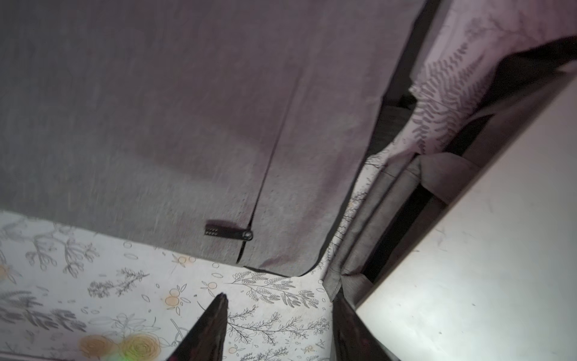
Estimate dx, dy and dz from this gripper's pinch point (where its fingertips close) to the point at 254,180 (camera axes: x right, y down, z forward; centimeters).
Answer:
(-2.0, -5.3, 4.4)

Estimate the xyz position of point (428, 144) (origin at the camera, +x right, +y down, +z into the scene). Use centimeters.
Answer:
(14.5, -3.8, 20.1)

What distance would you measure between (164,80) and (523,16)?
0.302 m

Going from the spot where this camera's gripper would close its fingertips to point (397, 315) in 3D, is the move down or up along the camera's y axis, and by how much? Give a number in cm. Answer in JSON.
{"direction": "down", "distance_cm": 5.4}

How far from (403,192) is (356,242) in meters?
0.063

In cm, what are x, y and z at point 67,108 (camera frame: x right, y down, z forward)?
(-12.0, -4.0, 11.2)

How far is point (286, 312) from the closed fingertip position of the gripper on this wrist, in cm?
16.1

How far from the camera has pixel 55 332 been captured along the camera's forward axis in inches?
7.55

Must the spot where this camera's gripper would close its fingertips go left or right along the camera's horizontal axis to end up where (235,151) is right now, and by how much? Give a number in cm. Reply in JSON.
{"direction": "left", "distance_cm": 3.2}

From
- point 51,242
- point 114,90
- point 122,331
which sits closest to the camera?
point 114,90

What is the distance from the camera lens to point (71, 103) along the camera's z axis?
112 millimetres

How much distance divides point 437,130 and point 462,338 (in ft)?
0.550

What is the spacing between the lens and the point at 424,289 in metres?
0.162

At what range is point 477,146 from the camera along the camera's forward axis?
0.168 meters

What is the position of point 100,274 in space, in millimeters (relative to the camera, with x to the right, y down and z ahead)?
(-166, 76, 183)

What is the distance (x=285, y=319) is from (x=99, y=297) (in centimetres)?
18.7

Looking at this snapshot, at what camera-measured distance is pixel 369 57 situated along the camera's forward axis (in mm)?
125

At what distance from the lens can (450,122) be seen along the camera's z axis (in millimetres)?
198

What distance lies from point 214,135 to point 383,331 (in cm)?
20.6

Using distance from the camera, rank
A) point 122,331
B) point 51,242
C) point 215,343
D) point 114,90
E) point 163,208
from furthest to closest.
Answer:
point 122,331 > point 51,242 > point 163,208 > point 114,90 > point 215,343

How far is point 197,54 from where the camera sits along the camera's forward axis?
0.113 metres

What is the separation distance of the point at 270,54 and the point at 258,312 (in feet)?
0.760

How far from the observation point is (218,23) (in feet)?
0.362

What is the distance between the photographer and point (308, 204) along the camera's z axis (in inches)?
5.91

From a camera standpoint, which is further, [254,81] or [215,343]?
[254,81]

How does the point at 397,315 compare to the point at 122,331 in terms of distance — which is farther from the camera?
the point at 122,331

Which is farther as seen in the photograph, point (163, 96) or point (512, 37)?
point (512, 37)
